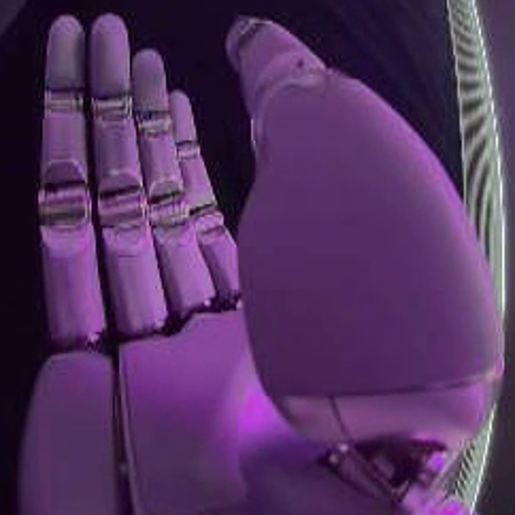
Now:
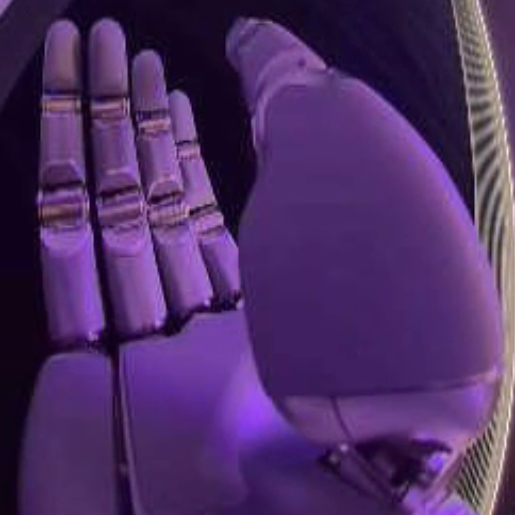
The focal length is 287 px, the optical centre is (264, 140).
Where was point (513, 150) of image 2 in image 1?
[504, 146]
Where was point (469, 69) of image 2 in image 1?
[461, 64]
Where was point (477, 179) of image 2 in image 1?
[467, 174]
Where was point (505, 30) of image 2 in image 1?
[499, 27]
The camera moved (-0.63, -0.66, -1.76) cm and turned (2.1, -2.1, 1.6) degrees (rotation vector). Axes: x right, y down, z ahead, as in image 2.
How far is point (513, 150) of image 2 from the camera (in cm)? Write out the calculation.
Same point in image 1: (504, 146)
Lens distortion: too large to triangulate
Depth ~ 117.0 cm
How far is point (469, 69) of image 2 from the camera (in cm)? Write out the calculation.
Same point in image 1: (461, 64)
Lens distortion: too large to triangulate
Depth ~ 155.9 cm
